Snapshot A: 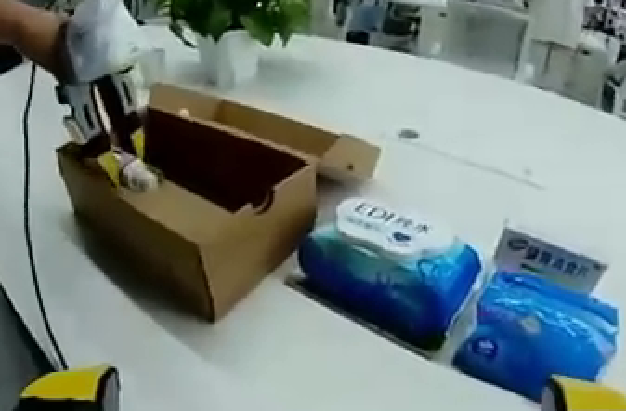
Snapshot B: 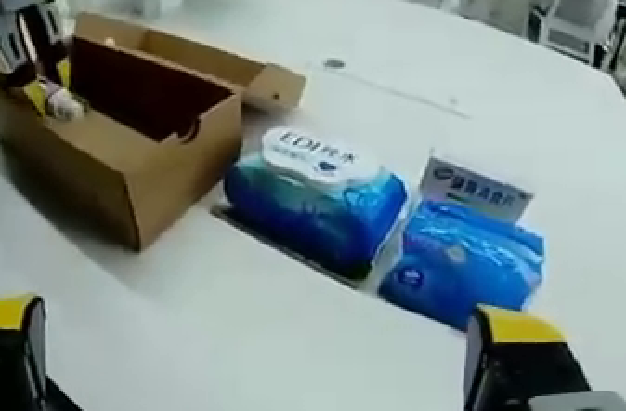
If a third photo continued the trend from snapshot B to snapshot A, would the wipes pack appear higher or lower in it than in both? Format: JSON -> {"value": "lower"}
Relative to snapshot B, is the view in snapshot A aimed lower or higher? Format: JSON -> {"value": "higher"}
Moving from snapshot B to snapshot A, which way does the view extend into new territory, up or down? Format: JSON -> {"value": "up"}
